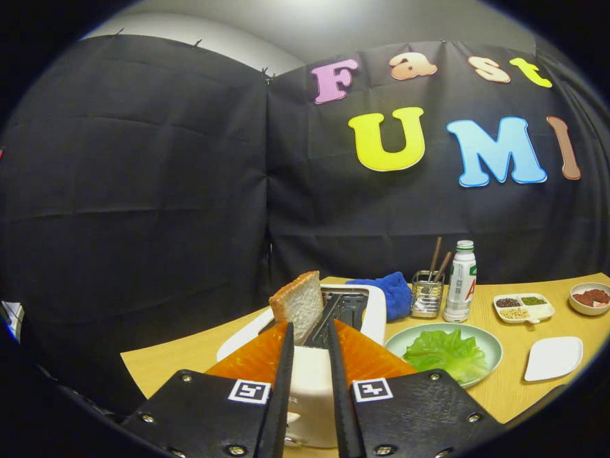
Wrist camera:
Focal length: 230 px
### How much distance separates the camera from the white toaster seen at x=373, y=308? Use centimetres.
Roughly 20.6 cm

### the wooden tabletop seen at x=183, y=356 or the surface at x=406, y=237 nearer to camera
The wooden tabletop seen at x=183, y=356

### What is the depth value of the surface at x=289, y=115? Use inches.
Roughly 43.2 in

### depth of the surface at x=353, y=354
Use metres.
Roughly 0.093 m

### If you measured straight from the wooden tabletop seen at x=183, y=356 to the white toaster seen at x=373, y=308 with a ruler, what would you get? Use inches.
Roughly 14.5 in

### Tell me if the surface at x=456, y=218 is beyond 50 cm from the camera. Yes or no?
Yes

